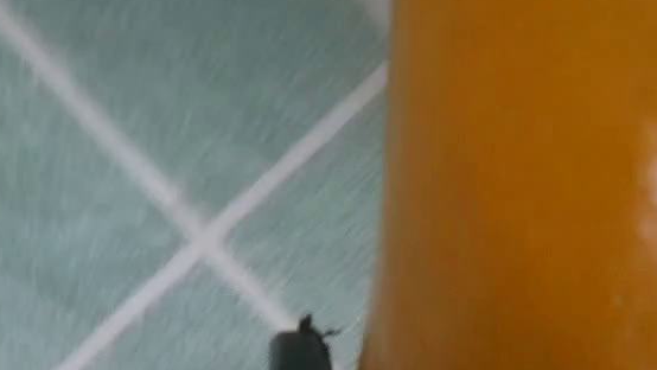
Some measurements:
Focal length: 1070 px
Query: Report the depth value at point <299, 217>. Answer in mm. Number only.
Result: 149
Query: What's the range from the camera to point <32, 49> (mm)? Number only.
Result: 134
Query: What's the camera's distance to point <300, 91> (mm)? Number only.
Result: 143
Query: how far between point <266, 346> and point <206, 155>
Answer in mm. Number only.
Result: 30
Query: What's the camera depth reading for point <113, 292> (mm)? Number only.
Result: 149
